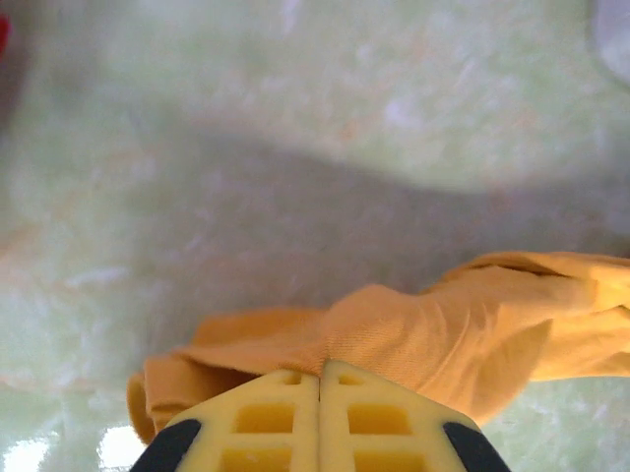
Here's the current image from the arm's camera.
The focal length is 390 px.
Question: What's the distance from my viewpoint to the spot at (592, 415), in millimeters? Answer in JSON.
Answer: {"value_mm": 361}

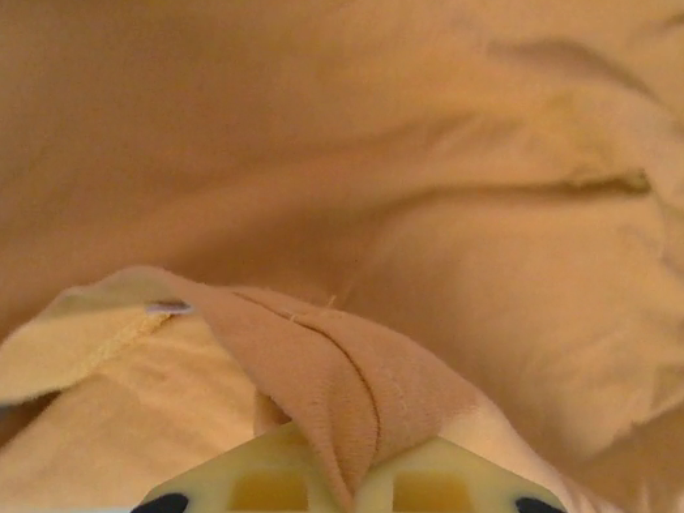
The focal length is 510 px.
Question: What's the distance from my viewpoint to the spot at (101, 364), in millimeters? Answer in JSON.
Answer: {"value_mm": 178}

